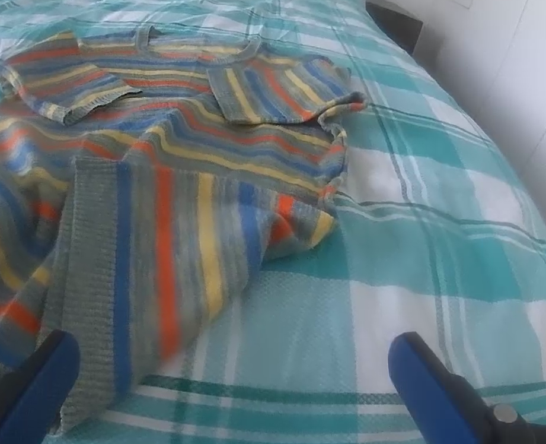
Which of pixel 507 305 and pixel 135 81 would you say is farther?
pixel 135 81

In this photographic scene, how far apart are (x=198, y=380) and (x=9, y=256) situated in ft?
0.410

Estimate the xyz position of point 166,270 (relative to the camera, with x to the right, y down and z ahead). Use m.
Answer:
(-0.058, 0.027, 0.194)

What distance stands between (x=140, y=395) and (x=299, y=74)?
0.389 meters

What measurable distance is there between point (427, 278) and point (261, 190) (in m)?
0.139

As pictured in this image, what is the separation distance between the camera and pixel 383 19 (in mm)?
1408

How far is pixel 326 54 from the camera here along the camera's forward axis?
0.522 m

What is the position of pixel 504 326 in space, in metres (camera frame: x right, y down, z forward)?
(0.186, 0.080, 0.237)

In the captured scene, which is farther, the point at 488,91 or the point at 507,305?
the point at 488,91

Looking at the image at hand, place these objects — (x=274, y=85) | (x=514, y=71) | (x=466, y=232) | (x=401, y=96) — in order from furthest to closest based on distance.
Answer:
(x=514, y=71), (x=401, y=96), (x=274, y=85), (x=466, y=232)

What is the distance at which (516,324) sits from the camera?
0.240 m

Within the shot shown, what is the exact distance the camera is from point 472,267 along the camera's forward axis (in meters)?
0.274

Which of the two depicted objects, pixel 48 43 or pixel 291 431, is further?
pixel 48 43

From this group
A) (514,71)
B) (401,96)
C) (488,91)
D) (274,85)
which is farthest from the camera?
(488,91)

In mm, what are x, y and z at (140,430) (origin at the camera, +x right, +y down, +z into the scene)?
(-60, 99, 143)

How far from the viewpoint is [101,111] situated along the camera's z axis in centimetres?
30.5

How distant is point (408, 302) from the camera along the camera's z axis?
0.233m

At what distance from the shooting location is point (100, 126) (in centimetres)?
28.7

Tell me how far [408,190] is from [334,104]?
0.114 metres

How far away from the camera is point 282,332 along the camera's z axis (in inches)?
7.70

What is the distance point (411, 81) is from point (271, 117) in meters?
0.304

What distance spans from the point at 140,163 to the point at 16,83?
206mm

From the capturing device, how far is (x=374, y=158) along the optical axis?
35.0 cm
